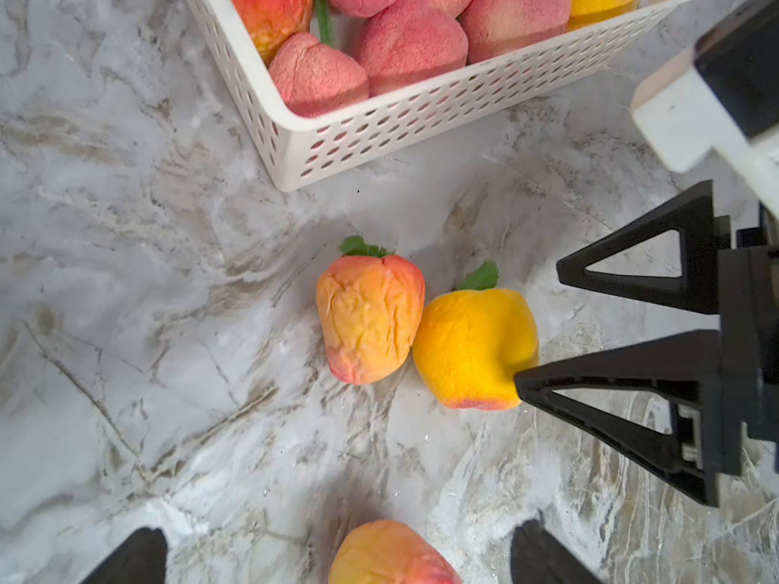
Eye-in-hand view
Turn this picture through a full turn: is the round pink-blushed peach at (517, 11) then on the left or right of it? Right.
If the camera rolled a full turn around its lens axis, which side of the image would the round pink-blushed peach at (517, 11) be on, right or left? Right.
